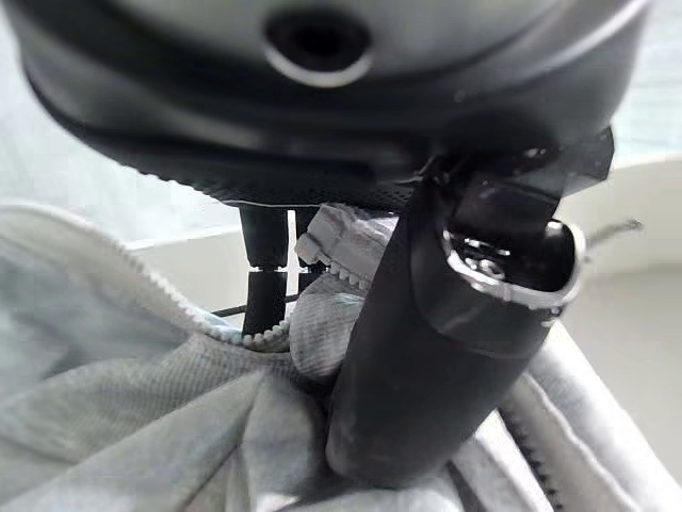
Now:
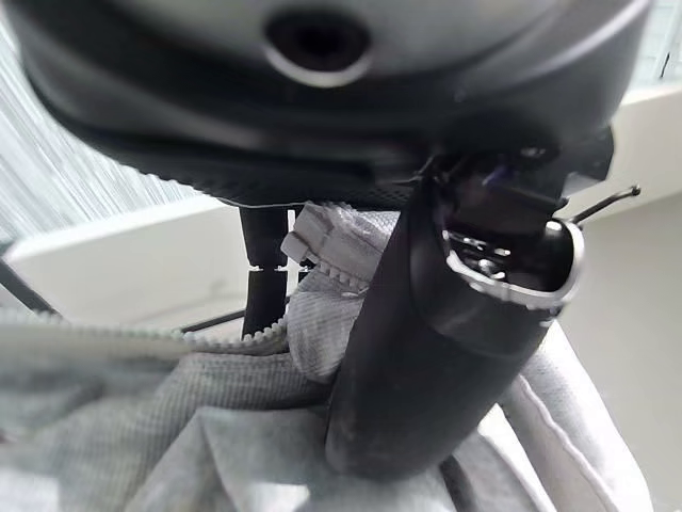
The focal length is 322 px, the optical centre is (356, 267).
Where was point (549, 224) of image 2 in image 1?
on the gripper
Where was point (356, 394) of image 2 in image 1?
on the gripper
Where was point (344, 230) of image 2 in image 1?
moved
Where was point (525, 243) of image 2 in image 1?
on the gripper
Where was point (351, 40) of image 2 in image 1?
on the gripper
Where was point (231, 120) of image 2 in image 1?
on the gripper
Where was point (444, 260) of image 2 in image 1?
on the gripper
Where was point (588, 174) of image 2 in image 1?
on the gripper
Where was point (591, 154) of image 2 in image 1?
on the gripper
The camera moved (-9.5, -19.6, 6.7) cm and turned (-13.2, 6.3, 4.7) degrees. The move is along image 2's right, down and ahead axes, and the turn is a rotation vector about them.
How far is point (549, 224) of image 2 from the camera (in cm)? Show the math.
Match in image 1: it moves with the camera, so can't triangulate
Depth: about 6.7 cm
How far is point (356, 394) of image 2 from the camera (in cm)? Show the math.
Match in image 1: it moves with the camera, so can't triangulate
Depth: about 8.2 cm
